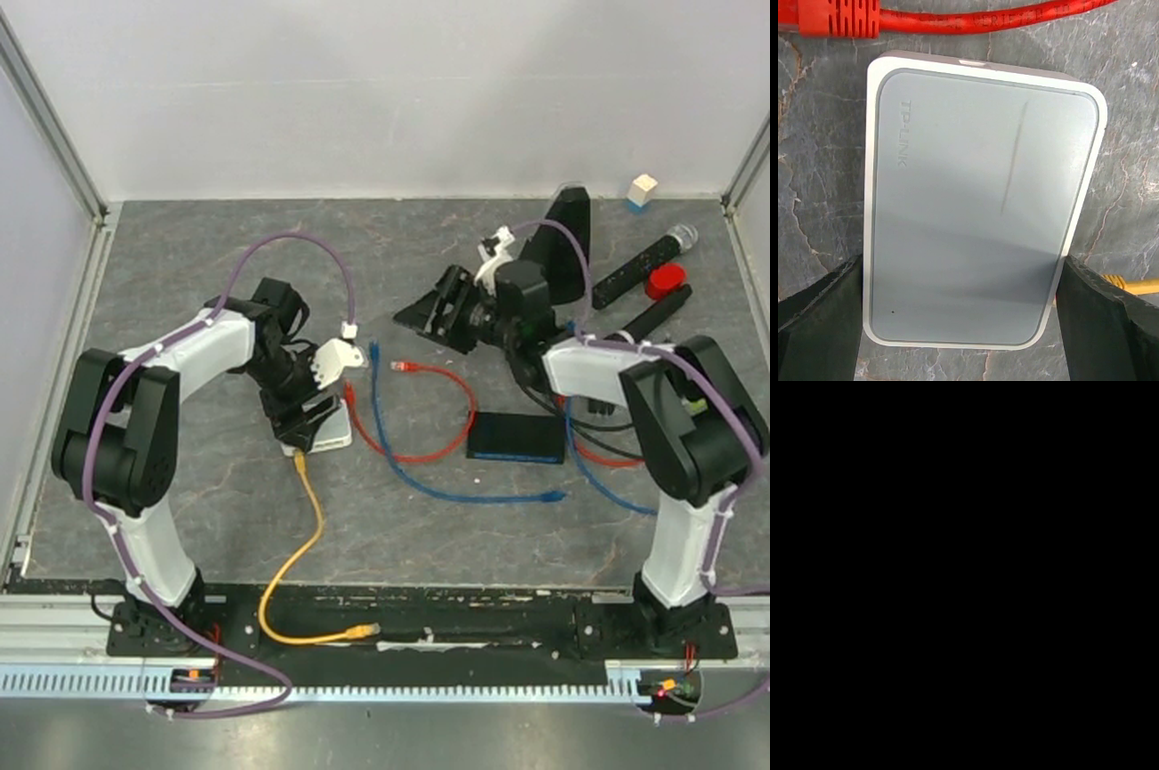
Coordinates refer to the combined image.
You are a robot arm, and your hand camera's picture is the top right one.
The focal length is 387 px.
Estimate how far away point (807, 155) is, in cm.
13.0
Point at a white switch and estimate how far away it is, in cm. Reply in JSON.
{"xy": [981, 205], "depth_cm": 12.2}
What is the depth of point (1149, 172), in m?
0.161
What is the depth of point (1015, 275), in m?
0.136
